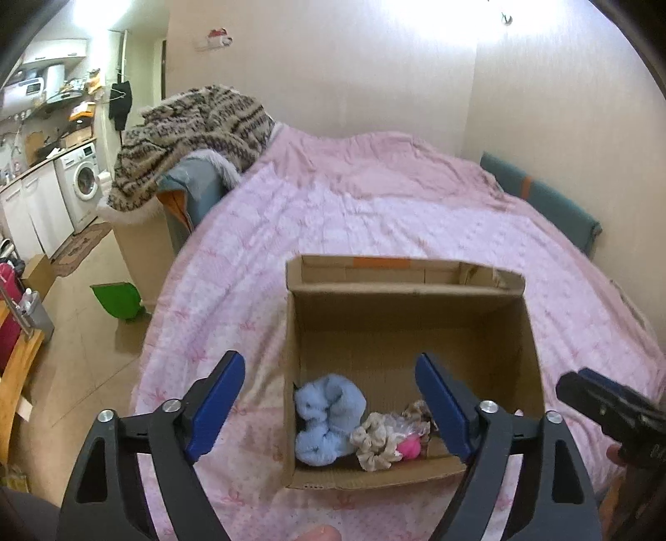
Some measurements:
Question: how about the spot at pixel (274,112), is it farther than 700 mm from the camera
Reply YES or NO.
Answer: YES

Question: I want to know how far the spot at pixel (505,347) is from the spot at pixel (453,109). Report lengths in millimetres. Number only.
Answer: 1845

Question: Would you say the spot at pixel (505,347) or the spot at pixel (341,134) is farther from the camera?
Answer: spot at pixel (341,134)

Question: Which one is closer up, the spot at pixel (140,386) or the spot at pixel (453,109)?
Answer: spot at pixel (140,386)

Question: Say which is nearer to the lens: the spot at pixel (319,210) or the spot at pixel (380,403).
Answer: spot at pixel (380,403)

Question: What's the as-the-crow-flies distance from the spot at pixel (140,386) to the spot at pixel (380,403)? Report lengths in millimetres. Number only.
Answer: 320

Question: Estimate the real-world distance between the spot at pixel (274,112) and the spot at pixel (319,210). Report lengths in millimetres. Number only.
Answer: 1071

